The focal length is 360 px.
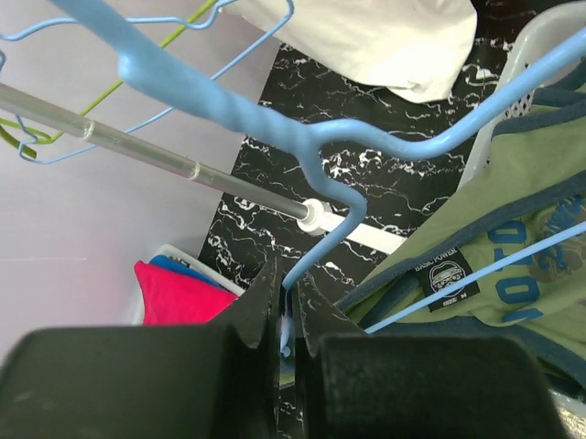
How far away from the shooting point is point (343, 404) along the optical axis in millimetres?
35

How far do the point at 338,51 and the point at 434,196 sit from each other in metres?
0.262

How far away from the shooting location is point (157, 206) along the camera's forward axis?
70.1 cm

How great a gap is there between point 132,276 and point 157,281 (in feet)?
0.436

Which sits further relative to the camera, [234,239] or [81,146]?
[234,239]

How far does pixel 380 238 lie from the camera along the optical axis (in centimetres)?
51.0

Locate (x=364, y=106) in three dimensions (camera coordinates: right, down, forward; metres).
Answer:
(0.118, -0.195, 0.596)

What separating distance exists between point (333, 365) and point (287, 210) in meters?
0.504

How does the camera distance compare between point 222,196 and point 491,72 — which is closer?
point 491,72

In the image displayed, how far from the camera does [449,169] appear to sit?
0.485m

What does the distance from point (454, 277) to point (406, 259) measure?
1.40 inches

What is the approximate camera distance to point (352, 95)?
2.021 feet

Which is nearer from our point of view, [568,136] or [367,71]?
[568,136]

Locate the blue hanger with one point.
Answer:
(238,110)

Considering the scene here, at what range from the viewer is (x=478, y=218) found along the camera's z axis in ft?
0.850

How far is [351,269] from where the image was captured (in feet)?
1.809

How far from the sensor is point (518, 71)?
358 mm

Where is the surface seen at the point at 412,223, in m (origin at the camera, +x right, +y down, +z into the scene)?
(0.167, 0.001, 0.503)
